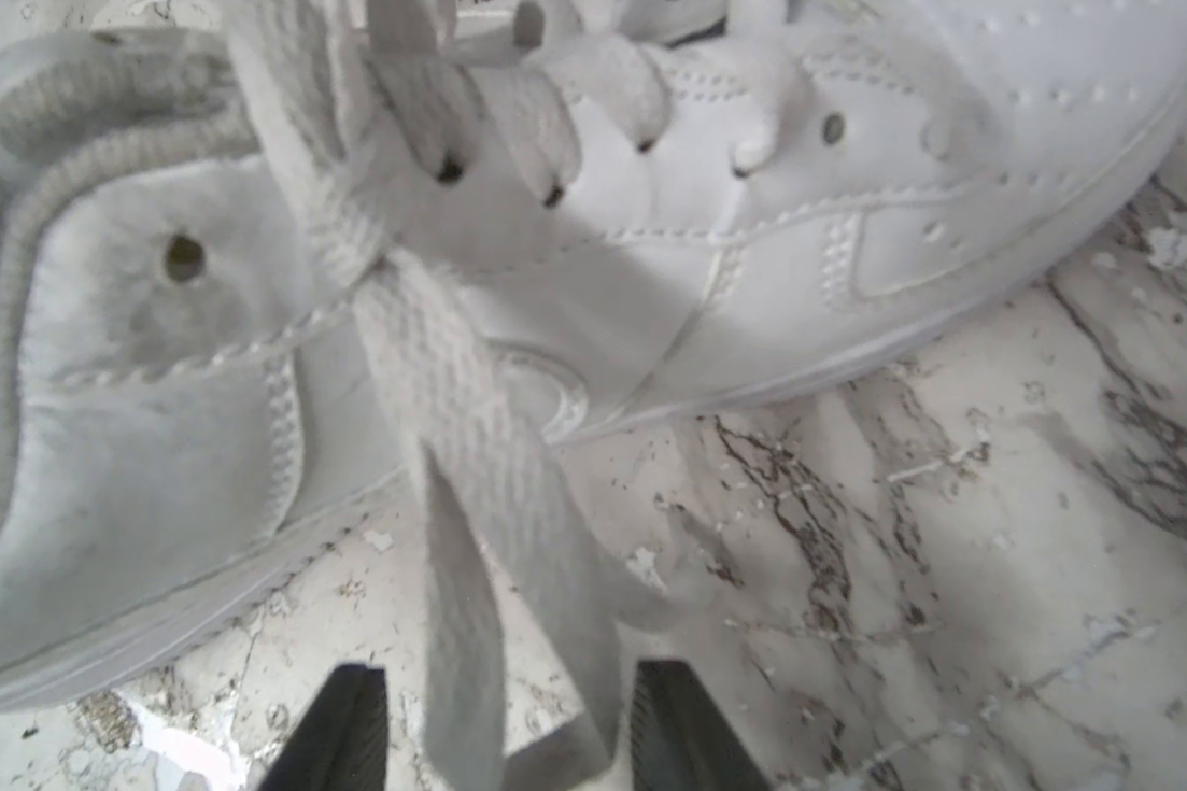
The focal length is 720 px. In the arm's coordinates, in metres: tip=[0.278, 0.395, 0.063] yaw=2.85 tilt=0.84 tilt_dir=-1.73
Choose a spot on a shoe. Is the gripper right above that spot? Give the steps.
Shoe: pixel (87, 409)
Where the gripper would land: (494, 712)
Gap right in the picture ≈ -0.033 m
Gap up in the picture ≈ 0.028 m
Picture right, in the arm's axes = (cos(yaw), sin(yaw)) = (cos(2.85), sin(2.85)) = (-0.958, 0.287)
Picture up, in the arm's axes = (-sin(yaw), cos(yaw)) = (-0.287, -0.958)
Move = gap right · picture right + gap up · picture up = -0.033 · (-0.958, 0.287) + 0.028 · (-0.287, -0.958) = (0.024, -0.036) m
Target = tip + move = (0.278, 0.395) + (0.024, -0.036) = (0.302, 0.359) m
Length of the move = √(0.024² + (-0.036)²) = 0.043 m
Lined up (within 0.02 m)? 0.043 ≥ 0.02, so no
